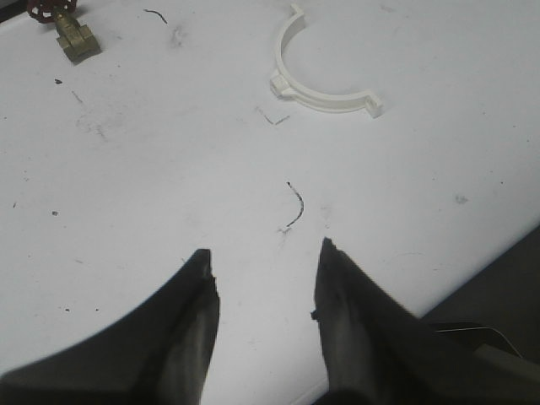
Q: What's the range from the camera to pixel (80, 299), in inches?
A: Roughly 13.1 inches from the viewpoint.
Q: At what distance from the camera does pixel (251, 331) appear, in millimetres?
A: Pixel (251, 331) sits about 318 millimetres away.
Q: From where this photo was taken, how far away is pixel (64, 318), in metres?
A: Somewhere near 0.326 metres.
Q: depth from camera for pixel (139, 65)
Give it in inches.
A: Estimated at 16.9 inches.
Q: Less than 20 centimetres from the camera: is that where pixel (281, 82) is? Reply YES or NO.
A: NO
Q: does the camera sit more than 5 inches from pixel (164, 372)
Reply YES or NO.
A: NO
